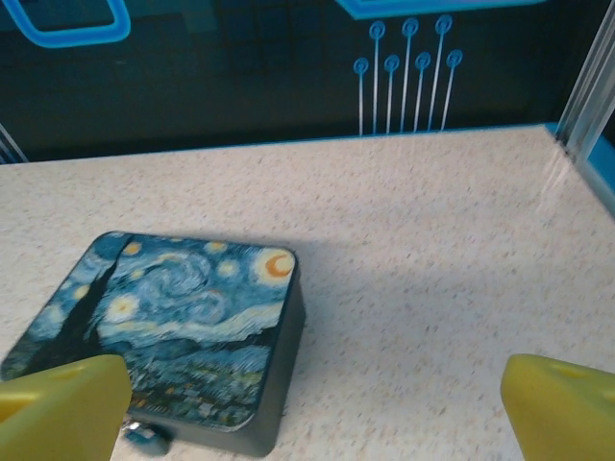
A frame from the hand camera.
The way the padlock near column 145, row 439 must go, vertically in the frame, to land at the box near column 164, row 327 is up.
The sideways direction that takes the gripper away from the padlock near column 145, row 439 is right.
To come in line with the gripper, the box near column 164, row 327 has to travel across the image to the right.
